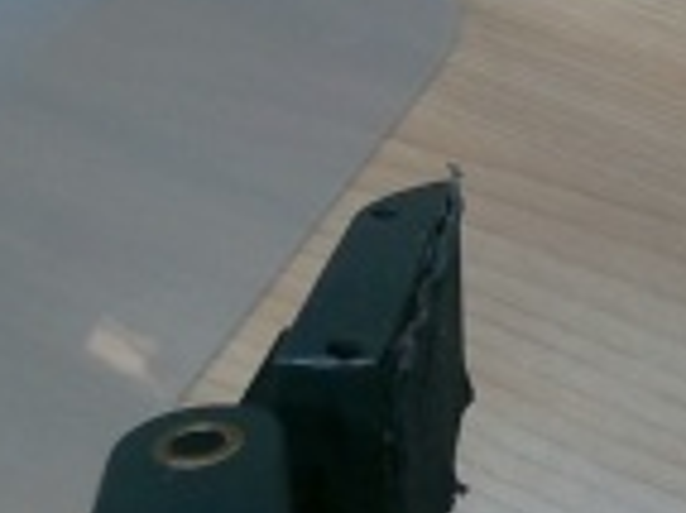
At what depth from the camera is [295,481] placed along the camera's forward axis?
0.251 feet

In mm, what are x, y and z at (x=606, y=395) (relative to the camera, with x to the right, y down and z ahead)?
(50, 27, 194)

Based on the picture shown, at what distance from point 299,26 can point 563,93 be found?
2.67 inches

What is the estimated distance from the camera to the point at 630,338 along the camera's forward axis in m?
0.20

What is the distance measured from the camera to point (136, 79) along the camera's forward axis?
0.561 feet

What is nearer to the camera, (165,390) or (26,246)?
(26,246)

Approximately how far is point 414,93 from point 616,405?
0.09m

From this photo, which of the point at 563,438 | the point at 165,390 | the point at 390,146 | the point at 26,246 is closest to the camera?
the point at 26,246

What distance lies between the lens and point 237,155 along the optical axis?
201 millimetres

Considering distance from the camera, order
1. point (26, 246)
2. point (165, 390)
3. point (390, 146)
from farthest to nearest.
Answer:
1. point (390, 146)
2. point (165, 390)
3. point (26, 246)

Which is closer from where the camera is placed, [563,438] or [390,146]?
[563,438]

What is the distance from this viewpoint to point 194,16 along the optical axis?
0.575ft

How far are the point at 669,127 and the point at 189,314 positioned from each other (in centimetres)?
10.8

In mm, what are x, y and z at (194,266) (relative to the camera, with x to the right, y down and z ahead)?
(-26, 2, 206)

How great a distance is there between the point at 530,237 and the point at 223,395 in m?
0.07

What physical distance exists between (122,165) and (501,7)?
11.5cm

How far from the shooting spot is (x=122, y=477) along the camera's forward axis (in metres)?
0.07

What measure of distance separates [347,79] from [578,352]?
0.241ft

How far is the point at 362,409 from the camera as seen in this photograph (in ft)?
0.24

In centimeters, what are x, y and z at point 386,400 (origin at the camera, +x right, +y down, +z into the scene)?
(0.3, 1.0, 7.4)

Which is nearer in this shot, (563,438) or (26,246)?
(26,246)

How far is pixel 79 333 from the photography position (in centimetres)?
19.0

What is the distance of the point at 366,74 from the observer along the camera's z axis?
0.23m
